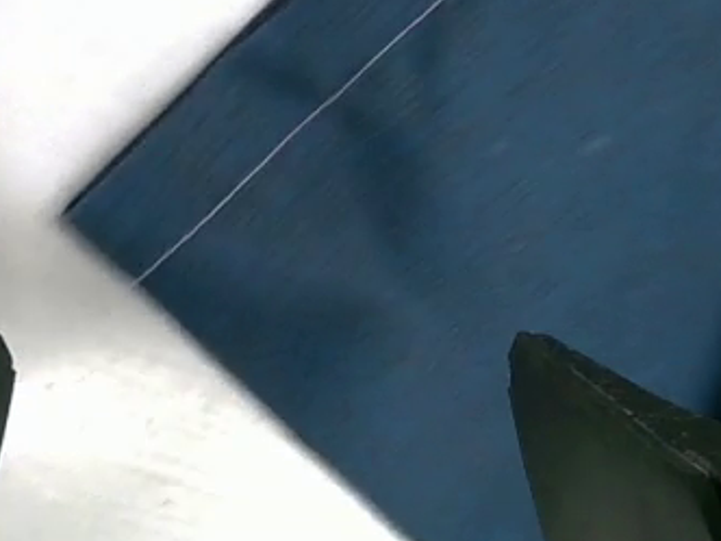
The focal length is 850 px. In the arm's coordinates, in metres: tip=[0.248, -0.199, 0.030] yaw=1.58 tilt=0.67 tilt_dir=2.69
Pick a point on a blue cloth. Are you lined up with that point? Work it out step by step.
Blue cloth: at (624, 90)
Where the gripper would land if lowered straight down: (230, 313)
Gap right in the image ≈ 0.085 m
Gap up in the image ≈ 0.039 m
Image right, in the arm's axes = (cos(yaw), sin(yaw)) = (cos(1.58), sin(1.58)) = (-0.009, 1.000)
Image up, in the arm's axes = (-sin(yaw), cos(yaw)) = (-1.000, -0.009)
Move = gap right × image right + gap up × image up = 0.085 × (-0.009, 1.000) + 0.039 × (-1.000, -0.009) = (-0.040, 0.085) m
Goal = tip + move = (0.248, -0.199) + (-0.040, 0.085) = (0.208, -0.114) m
Distance to move = √((-0.040)² + 0.085²) = 0.094 m
Lined up (within 0.02 m)? 0.094 ≥ 0.02, so no
